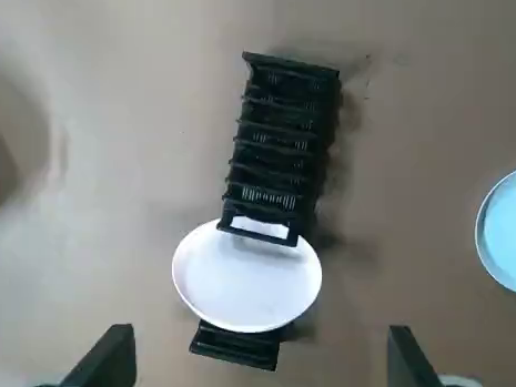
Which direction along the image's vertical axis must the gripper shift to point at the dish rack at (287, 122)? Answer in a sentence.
To point right at the dish rack at (287, 122), the image-frame shift for the gripper is up.
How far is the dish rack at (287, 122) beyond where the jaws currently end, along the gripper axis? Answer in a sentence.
Moving straight along its axis, the tool tip reaches the level of the dish rack at (287, 122) after 42.3 centimetres.
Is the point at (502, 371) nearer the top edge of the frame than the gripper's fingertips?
No.
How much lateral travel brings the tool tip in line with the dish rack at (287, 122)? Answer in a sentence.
The off-center distance of the dish rack at (287, 122) from the gripper centerline is 0.7 centimetres to the right.
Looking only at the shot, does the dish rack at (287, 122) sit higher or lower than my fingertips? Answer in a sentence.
In the shot, the dish rack at (287, 122) appears higher than the fingertips.
